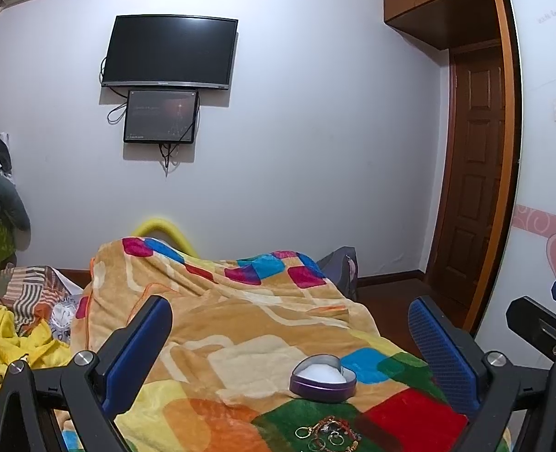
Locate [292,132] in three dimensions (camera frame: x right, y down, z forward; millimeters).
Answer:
(85, -554, 1615)

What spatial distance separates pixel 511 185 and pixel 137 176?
72.82 inches

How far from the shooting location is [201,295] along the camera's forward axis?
738mm

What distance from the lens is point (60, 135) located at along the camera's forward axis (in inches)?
47.09

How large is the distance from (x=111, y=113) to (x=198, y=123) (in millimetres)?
517

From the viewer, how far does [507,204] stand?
3.001ft

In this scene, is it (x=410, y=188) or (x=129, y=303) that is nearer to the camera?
(x=129, y=303)

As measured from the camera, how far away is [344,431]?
0.299 m

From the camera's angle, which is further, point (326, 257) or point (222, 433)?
point (326, 257)

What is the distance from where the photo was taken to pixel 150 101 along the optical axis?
4.149ft

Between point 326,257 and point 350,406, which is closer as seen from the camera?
point 350,406

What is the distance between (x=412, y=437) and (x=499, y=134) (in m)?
1.978

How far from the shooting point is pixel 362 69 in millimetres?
1632

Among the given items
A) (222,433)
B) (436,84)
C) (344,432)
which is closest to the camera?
(222,433)

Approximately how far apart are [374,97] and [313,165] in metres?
0.663

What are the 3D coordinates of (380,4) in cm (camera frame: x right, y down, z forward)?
(74.6, -165.4, 152.9)

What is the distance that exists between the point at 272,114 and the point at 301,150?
28.1 centimetres

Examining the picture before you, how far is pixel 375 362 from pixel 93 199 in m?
1.577

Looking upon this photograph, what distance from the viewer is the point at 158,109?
1288mm

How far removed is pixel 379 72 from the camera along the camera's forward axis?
1.673m

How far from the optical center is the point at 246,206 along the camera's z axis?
5.421ft

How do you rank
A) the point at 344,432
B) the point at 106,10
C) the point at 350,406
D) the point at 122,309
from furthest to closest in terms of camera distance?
the point at 106,10, the point at 122,309, the point at 350,406, the point at 344,432

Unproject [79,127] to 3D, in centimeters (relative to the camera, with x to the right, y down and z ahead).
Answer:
(-112.1, -53.6, 122.8)
